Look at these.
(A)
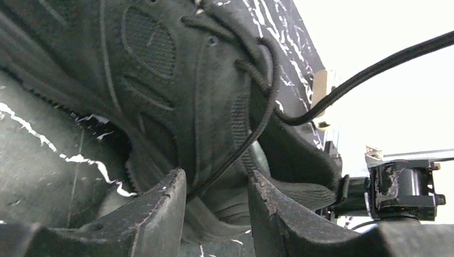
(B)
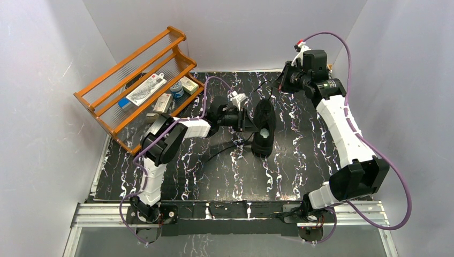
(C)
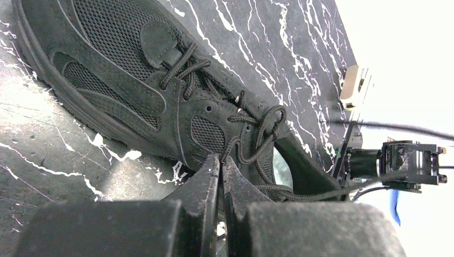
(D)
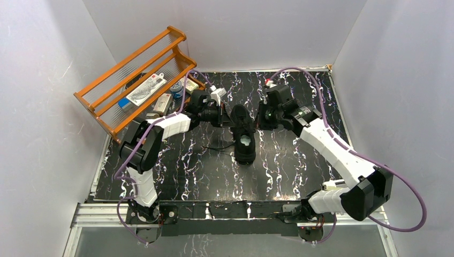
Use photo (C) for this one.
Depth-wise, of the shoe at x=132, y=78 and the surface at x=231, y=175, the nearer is the surface at x=231, y=175.
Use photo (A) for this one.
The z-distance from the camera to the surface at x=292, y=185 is 162 mm.
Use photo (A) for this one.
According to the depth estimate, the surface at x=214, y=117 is 133 mm from the camera.
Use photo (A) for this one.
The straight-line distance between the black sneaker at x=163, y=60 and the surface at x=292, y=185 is 97 mm.
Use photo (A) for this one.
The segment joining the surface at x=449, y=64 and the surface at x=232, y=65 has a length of 599 mm.
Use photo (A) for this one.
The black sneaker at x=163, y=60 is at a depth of 124 mm.
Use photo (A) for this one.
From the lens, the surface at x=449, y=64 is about 553 mm away.
